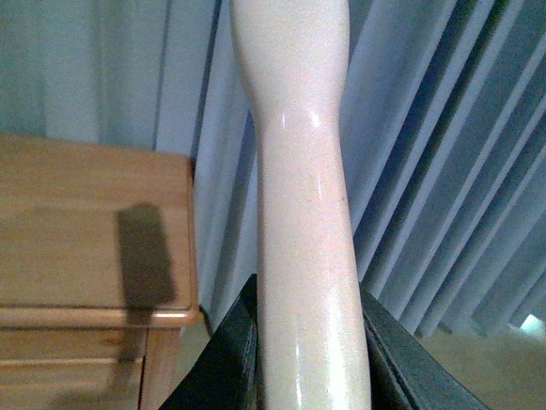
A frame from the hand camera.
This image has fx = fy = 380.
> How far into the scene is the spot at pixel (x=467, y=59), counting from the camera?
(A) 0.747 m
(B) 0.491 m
A
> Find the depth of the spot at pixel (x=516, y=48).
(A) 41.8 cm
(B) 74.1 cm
B
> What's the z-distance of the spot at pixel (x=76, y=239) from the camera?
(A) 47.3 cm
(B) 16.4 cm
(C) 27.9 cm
A
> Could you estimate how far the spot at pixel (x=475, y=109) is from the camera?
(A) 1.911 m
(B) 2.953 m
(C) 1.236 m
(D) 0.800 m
D
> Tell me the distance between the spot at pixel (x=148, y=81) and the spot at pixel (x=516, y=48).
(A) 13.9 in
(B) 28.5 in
B
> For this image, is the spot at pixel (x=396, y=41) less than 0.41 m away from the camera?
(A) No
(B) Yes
A
